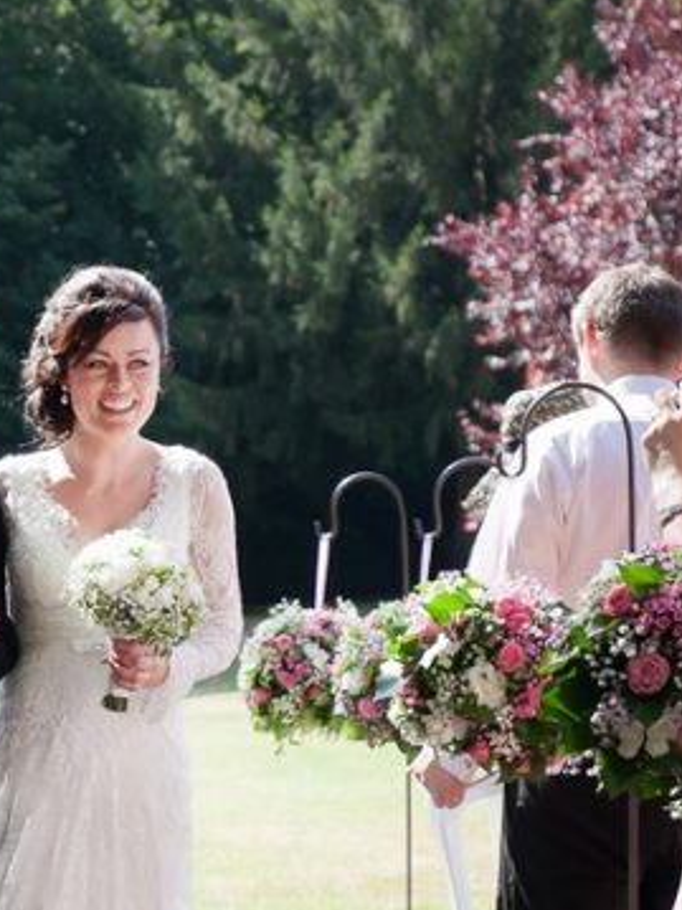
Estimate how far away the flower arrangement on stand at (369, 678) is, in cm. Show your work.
Edge pixels: (371, 610), (371, 746)
True size ≈ 34.6 cm
Size in the image = 746 − 610 = 136 px
Focal length ≈ 2860 px
Distance from the camera = focal length × true size / size in the image = 2860 × 34.6 / 136 = 727.6 cm
